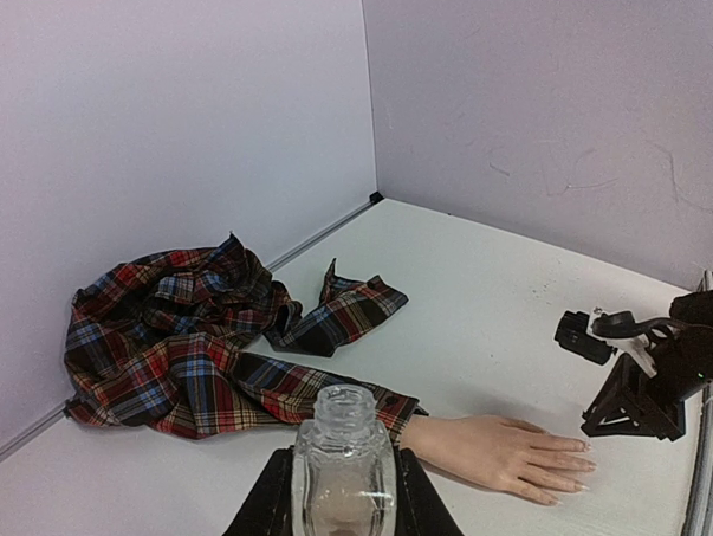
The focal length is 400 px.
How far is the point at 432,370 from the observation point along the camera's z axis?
0.493 meters

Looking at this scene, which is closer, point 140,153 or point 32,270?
point 32,270

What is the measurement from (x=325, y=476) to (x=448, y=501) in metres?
0.343

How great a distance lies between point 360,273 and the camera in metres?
0.682

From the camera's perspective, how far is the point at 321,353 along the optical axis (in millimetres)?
528

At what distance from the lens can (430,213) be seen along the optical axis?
83.7 cm

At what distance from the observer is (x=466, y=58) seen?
0.665 meters

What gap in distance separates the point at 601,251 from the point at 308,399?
0.600 m

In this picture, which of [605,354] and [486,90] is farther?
[486,90]

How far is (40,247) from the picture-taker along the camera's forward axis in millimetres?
405

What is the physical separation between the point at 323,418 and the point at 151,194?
1.764 ft

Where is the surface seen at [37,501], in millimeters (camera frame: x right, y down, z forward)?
(-393, 293, 331)

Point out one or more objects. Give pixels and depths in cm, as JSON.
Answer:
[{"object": "bottle", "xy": [343, 450], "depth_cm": 8.0}]

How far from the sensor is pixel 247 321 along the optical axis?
53.7 centimetres

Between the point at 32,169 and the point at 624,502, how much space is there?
0.763 metres

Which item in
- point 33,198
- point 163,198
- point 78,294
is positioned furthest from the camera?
point 163,198

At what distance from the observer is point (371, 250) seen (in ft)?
2.435

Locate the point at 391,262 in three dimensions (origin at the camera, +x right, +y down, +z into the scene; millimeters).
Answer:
(62, -10, 704)
